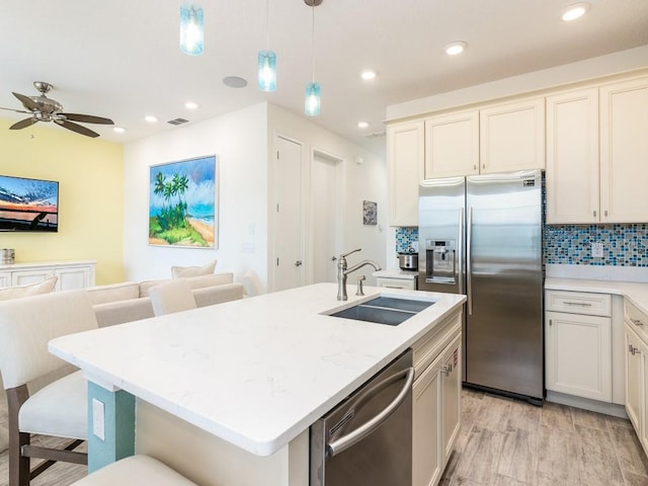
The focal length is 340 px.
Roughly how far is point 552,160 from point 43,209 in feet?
20.4

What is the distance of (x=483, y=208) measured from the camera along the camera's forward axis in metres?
2.82

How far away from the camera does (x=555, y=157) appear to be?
2.82m

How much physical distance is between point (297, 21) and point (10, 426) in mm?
2779

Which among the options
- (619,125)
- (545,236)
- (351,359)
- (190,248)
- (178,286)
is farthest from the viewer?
(190,248)

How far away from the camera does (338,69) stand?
304 cm

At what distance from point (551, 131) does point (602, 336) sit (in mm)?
1672

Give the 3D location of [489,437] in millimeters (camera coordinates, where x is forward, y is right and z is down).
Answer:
(2225, 1096, 1290)

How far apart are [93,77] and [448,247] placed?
376cm

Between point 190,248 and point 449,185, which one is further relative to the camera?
point 190,248

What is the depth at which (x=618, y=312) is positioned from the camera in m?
2.39

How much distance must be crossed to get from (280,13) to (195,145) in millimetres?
2741

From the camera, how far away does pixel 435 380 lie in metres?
1.59

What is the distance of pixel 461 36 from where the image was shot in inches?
99.7

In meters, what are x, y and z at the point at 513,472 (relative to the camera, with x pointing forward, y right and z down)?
(1.89, 1.07, 1.29)

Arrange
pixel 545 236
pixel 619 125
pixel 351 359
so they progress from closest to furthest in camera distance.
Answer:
pixel 351 359
pixel 619 125
pixel 545 236

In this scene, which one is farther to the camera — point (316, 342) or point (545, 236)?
point (545, 236)

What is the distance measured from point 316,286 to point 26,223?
462 centimetres

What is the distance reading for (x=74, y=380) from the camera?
62.4 inches

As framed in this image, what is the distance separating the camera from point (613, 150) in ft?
8.61

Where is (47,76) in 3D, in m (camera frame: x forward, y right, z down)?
(3.27, -2.69, -1.62)

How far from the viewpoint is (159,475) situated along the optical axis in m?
0.88

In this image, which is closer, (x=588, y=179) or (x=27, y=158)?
(x=588, y=179)
